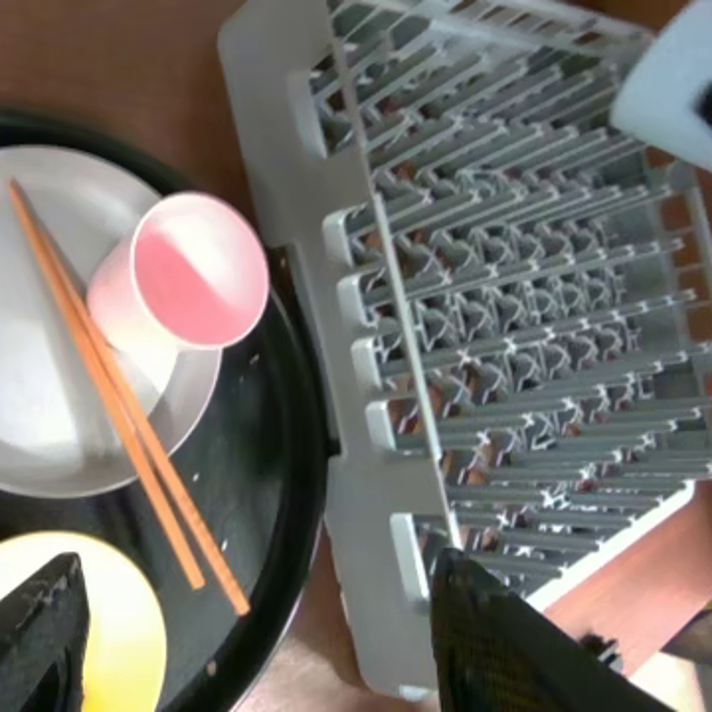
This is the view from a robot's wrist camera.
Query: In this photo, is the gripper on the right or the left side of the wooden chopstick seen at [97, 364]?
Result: right
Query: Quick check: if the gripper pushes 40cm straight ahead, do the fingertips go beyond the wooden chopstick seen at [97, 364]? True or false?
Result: true
